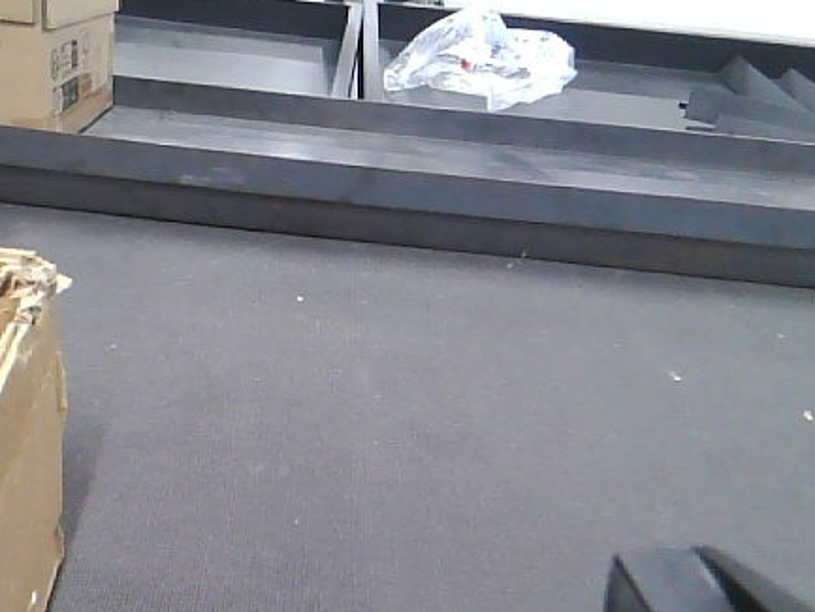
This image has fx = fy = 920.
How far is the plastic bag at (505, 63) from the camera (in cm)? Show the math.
Actual size: about 28.8 cm
Endpoints: (409, 45), (575, 77)
Size in pixels = sqrt((575 - 409)^2 + (77 - 45)^2) = 169 px
Distance = focal length * actual size / size in pixels = 920 * 28.8 / 169 = 156.8 cm
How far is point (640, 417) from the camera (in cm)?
68.8
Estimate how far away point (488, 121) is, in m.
1.109
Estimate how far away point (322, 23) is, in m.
1.752
